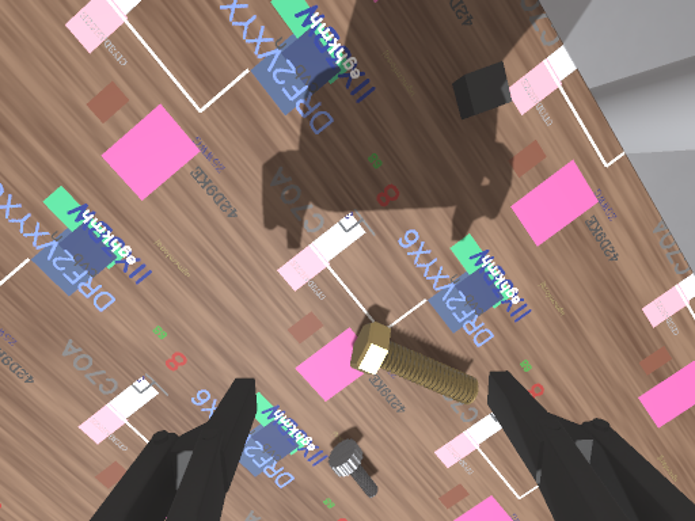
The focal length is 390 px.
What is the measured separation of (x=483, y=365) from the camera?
279mm

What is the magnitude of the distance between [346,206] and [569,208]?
148mm

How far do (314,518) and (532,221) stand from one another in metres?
0.28

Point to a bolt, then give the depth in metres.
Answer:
(409,365), 0.248 metres

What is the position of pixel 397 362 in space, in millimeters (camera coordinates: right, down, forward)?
(32, 66, 250)

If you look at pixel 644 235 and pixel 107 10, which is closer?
pixel 107 10

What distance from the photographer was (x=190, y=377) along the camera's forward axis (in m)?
0.27

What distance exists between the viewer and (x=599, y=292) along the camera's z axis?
10.67 inches

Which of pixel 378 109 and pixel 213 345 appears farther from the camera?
pixel 213 345

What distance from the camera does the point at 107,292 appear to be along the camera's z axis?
253 millimetres

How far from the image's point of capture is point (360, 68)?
0.756ft

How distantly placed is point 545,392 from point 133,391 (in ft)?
0.97

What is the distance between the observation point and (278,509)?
11.72 inches

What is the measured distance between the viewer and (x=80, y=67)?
0.730 feet

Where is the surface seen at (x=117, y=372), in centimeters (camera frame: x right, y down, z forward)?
(-15.8, 7.7, 26.6)

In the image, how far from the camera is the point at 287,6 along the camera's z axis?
0.22 metres

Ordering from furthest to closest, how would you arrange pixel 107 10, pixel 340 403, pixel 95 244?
pixel 340 403 > pixel 95 244 > pixel 107 10

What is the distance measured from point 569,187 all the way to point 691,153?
3.499ft

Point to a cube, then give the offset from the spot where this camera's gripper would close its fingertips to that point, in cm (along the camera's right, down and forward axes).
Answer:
(482, 90), offset (6.5, -14.9, 5.8)
